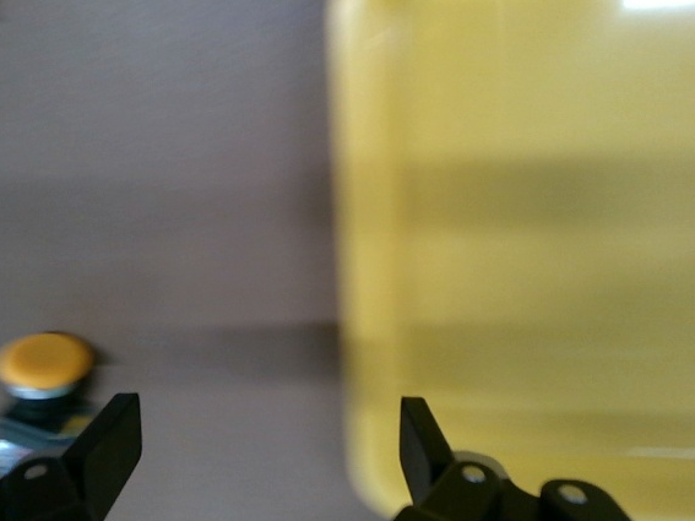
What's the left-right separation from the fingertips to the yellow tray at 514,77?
9.6 centimeters to the right or so.

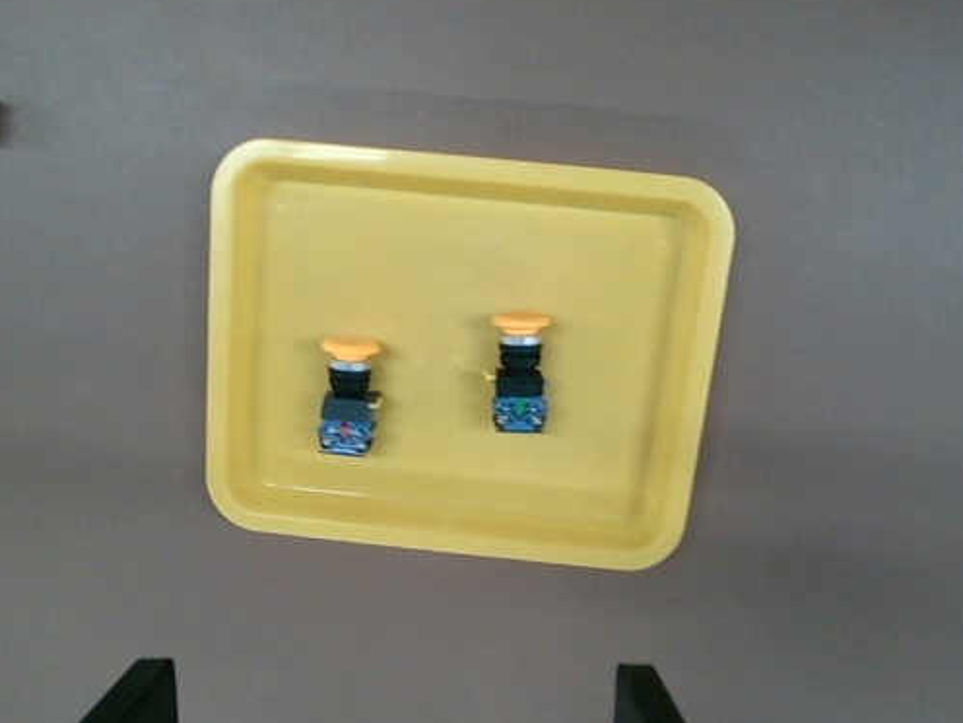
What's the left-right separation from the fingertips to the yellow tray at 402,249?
2.0 centimeters to the left or so.

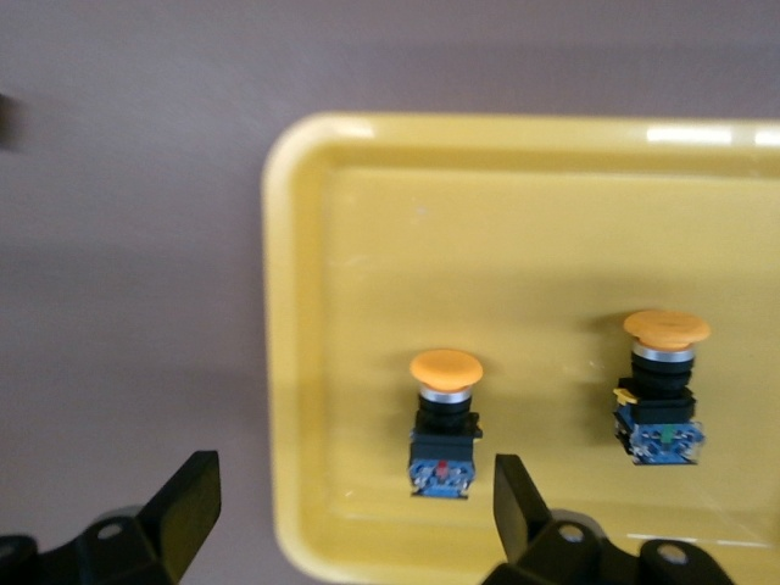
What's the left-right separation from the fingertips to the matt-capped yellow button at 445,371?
3.9 centimeters to the right or so.

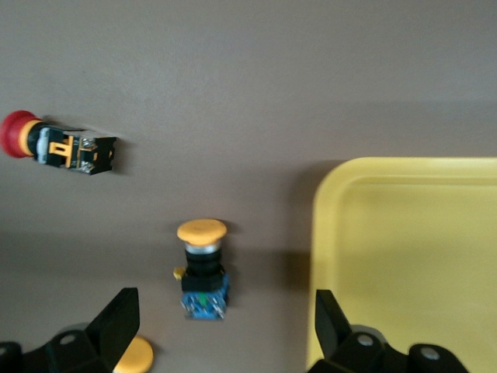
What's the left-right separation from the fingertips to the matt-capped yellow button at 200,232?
2.7 centimeters to the left or so.

